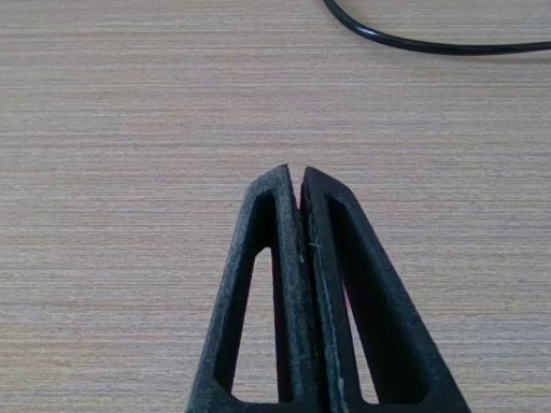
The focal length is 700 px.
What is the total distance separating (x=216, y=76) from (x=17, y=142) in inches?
3.50

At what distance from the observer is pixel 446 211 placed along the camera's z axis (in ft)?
0.840

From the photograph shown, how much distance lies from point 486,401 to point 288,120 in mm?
134

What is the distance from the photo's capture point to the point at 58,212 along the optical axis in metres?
0.254

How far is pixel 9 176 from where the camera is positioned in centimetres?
26.5

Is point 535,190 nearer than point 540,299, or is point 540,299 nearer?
point 540,299

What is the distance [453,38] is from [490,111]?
5.1cm

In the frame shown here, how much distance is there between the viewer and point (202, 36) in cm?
32.4

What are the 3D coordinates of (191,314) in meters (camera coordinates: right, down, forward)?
(-0.028, 0.036, 0.228)

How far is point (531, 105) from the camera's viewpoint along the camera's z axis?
293 millimetres

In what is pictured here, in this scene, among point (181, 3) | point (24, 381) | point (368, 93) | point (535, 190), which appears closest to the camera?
point (24, 381)

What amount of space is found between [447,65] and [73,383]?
207mm

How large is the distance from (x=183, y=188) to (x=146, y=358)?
0.071 metres

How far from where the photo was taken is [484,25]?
0.332 meters

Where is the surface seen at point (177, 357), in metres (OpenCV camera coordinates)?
(-0.031, 0.048, 0.217)

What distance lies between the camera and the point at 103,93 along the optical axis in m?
0.297

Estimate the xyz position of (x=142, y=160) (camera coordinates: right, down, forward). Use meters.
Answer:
(-0.052, -0.018, 0.271)

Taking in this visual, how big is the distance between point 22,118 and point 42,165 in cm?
3.0

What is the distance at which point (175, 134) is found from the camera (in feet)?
0.923

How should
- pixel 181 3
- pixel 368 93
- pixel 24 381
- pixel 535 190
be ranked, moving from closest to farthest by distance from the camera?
pixel 24 381
pixel 535 190
pixel 368 93
pixel 181 3

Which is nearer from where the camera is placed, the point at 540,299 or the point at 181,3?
the point at 540,299

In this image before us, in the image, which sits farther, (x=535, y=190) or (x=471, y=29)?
(x=471, y=29)

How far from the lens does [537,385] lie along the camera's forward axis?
212 mm
